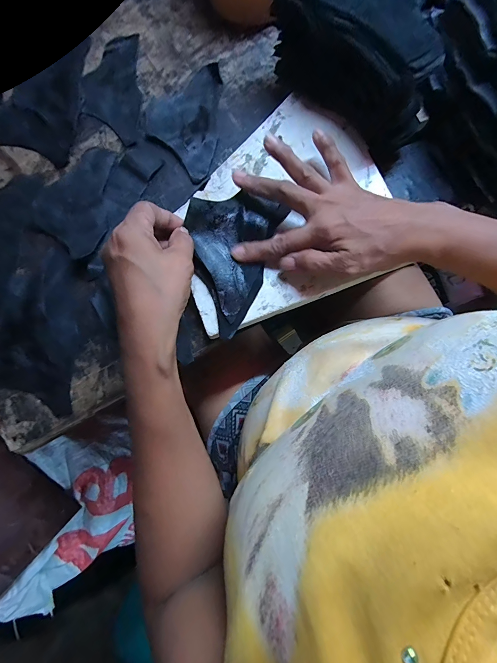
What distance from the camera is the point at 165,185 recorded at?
1.102ft

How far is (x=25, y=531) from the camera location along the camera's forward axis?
20.25 inches

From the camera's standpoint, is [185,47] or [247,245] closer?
[247,245]

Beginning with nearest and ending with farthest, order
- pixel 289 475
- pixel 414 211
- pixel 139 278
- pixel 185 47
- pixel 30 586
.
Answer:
pixel 289 475
pixel 139 278
pixel 414 211
pixel 185 47
pixel 30 586

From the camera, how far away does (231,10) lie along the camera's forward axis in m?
0.36

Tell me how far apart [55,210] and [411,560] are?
400 millimetres

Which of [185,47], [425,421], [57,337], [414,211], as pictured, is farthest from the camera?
[185,47]

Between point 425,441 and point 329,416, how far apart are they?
2.12 inches

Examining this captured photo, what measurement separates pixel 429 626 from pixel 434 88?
1.365 feet

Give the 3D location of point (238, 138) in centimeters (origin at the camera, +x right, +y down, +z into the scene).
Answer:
(-1.2, -22.0, 34.8)

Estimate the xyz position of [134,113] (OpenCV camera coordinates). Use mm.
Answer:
(-130, -249, 348)

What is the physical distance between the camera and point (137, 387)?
0.728ft

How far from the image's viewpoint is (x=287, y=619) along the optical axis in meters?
0.13

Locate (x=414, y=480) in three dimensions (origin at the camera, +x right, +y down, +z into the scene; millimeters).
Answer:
(73, 65, 134)

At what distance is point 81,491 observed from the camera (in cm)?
55.1

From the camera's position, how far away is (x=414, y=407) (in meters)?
0.15

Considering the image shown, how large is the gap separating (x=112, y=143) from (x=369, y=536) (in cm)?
42.1

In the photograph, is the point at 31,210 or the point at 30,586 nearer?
the point at 31,210

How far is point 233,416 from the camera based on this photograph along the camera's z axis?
1.198ft

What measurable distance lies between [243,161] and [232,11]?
8.15 inches

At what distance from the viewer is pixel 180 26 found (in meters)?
0.37

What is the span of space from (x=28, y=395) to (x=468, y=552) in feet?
1.14

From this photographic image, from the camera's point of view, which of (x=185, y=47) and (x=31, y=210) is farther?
(x=185, y=47)
